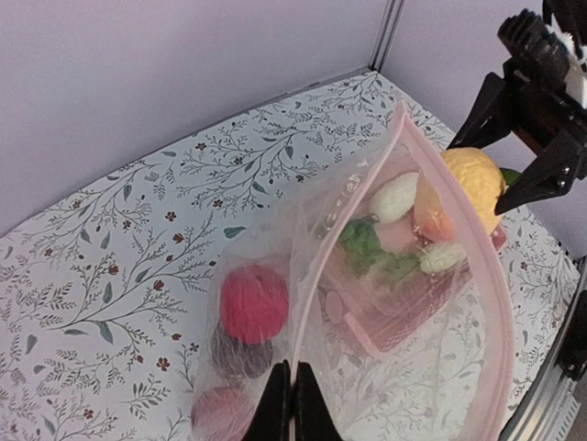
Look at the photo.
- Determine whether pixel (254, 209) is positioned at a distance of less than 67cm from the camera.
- Yep
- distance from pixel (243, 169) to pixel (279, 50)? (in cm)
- It comes to 24.8cm.
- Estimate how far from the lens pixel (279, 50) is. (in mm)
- It's about 541mm away.
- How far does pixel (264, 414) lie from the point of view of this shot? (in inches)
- Maybe 2.5in.
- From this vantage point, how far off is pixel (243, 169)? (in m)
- The depth is 0.504m.
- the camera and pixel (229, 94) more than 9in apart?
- Yep
